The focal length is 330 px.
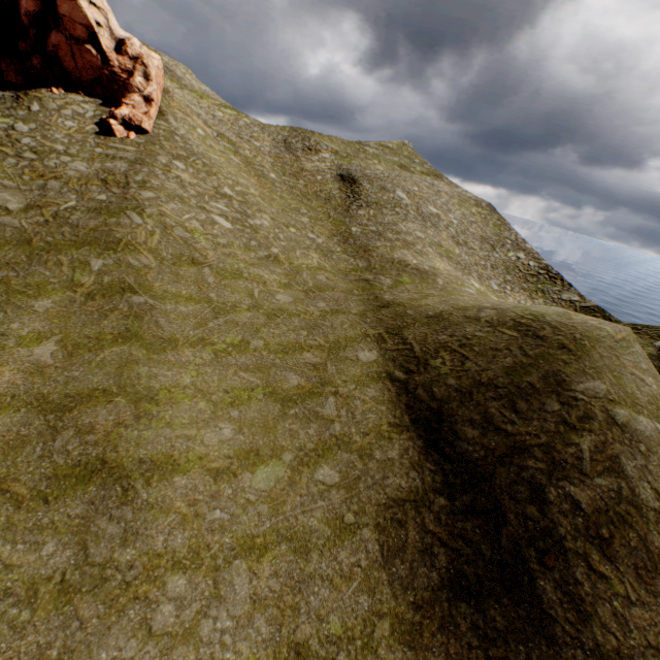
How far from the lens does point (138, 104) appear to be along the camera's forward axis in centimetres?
2762

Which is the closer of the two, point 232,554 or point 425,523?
point 232,554

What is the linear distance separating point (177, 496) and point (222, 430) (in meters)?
2.86

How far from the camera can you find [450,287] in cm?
2631

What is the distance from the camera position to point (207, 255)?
21438 millimetres

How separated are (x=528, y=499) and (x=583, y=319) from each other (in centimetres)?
1097

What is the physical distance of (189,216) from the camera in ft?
75.2

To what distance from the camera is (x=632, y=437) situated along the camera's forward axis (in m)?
13.4

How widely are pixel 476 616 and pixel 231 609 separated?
8.08 meters

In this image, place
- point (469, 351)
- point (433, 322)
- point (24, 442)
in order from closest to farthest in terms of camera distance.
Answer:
point (24, 442) < point (469, 351) < point (433, 322)

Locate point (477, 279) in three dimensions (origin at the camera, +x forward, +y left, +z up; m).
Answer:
(35.81, -16.06, 5.43)

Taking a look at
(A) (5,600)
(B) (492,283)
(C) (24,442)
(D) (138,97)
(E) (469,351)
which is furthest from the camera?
(B) (492,283)

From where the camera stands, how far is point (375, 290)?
81.9 feet

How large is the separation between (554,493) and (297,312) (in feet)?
50.7

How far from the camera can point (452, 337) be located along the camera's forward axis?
60.1ft

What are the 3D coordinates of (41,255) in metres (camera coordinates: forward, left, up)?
(17.19, 15.01, 3.89)

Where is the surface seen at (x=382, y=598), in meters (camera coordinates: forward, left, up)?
(11.48, -1.81, -9.35)

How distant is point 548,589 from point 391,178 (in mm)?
41673

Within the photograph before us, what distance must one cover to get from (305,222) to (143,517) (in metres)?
26.7

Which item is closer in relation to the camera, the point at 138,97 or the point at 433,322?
the point at 433,322

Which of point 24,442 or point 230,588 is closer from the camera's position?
point 230,588

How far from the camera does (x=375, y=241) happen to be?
30922 mm

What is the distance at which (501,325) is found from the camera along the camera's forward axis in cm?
1819
